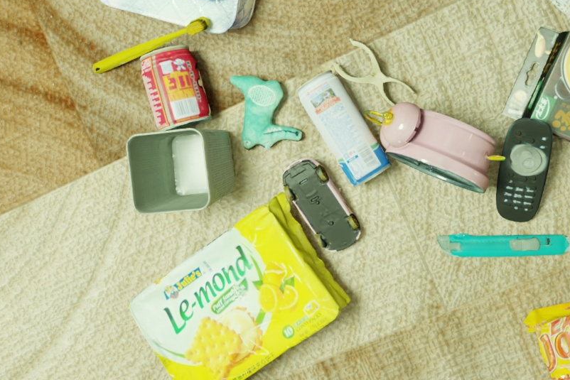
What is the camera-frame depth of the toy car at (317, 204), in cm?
78.2
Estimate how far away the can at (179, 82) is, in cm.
78.7
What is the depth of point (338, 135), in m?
0.74
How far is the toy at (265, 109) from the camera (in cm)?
79.2
